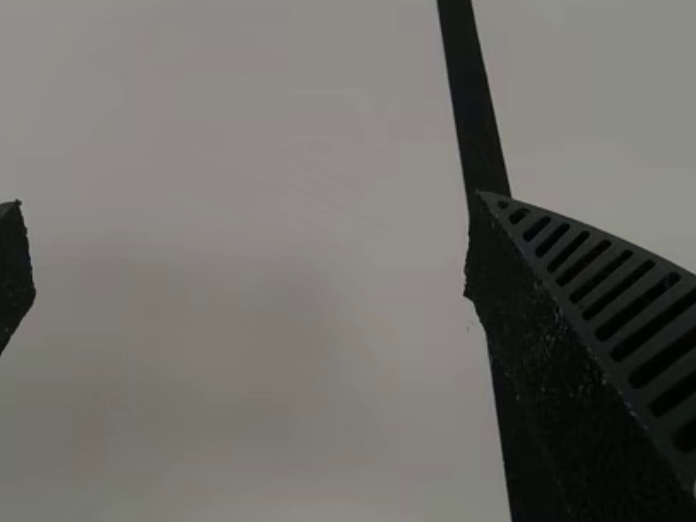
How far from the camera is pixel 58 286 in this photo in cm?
30.8

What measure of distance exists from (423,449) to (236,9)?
31.1 cm

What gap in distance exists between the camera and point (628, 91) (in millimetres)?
411

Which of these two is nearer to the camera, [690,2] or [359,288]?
[359,288]

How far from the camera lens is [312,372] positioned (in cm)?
29.4

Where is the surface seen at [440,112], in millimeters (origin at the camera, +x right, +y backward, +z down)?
(54, -394, -87)

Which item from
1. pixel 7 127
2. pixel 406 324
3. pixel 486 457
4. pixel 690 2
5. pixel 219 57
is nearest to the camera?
pixel 486 457

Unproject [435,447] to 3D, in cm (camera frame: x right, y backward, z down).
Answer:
(3.5, -27.8, 7.5)

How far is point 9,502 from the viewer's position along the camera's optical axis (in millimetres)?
252

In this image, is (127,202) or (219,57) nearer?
(127,202)

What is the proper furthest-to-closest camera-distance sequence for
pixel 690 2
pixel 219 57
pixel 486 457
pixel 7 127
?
1. pixel 690 2
2. pixel 219 57
3. pixel 7 127
4. pixel 486 457

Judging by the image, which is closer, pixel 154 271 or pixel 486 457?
pixel 486 457

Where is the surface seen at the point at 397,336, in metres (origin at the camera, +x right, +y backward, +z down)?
(0.022, -0.307, 0.033)

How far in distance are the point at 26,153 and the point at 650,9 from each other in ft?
1.354

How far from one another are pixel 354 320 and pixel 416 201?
0.263 feet

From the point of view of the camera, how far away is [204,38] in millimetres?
419

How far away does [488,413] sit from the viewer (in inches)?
11.34

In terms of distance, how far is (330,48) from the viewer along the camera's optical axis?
422 mm

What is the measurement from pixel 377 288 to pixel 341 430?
0.236ft

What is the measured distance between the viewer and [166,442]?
10.65 inches

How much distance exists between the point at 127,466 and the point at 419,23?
1.077 ft

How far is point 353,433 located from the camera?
0.279 meters

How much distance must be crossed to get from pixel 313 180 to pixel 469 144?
0.297ft
